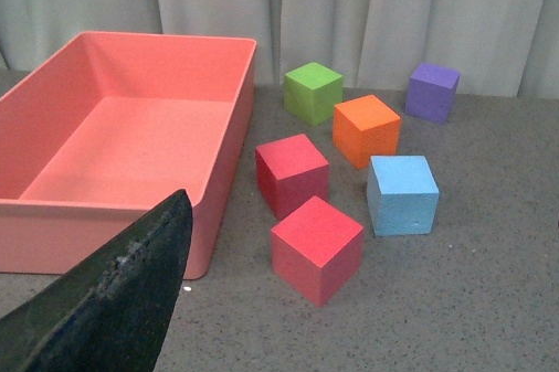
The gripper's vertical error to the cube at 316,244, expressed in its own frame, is 20.7 cm down.
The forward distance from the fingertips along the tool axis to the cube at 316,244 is 19.5 cm.
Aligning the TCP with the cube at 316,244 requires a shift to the left.
